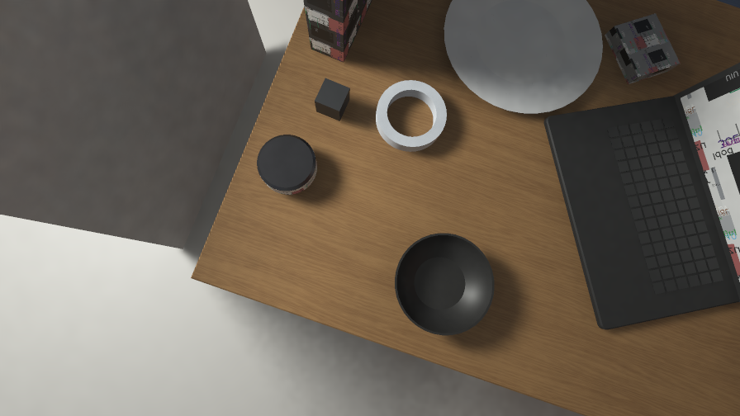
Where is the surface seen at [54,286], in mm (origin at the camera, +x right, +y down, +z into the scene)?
(-1019, 254, 1357)

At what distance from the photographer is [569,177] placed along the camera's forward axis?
65.1cm

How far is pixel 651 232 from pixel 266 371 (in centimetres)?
114.7

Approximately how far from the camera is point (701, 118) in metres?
0.65

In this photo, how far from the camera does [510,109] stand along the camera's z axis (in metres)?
0.66

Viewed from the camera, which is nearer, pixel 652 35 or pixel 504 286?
pixel 504 286

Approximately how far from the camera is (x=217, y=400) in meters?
1.33

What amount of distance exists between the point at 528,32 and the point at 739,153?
1.160 feet

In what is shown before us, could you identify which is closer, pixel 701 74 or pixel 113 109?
pixel 701 74

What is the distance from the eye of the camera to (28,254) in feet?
4.49

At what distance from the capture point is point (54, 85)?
67.8cm

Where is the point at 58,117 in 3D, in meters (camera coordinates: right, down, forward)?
(-0.525, -0.152, 0.708)

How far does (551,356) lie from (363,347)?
84.8cm

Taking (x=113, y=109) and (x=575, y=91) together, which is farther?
(x=113, y=109)

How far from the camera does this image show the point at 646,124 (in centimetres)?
67.2

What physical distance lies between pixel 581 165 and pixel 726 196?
212 millimetres

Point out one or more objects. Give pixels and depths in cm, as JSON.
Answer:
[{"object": "laptop", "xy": [655, 200], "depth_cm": 65.1}, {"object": "can", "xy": [286, 164], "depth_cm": 60.6}, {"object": "block", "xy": [332, 99], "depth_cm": 62.2}]

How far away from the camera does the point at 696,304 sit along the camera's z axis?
628 millimetres
